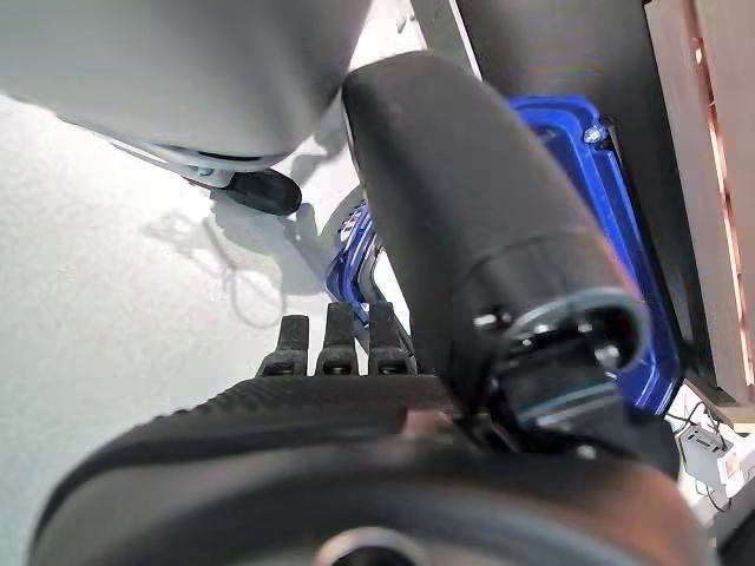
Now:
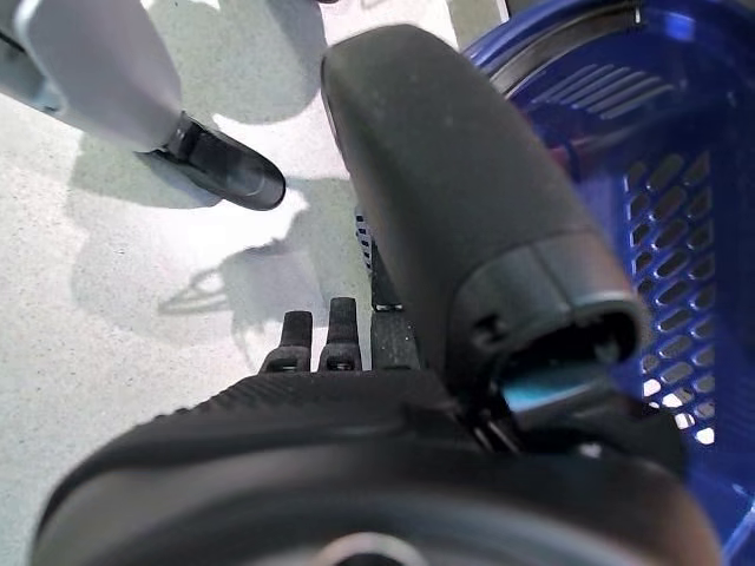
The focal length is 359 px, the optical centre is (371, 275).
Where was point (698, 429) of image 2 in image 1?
hidden
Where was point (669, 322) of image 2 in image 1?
hidden
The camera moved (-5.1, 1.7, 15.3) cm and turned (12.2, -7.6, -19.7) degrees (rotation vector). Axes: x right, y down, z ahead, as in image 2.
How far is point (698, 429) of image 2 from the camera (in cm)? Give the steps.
In image 1: hidden, so can't triangulate
Depth by eye ≈ 33.1 cm
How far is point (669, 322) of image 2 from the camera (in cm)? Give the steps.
In image 1: hidden, so can't triangulate
Depth by eye ≈ 33.6 cm
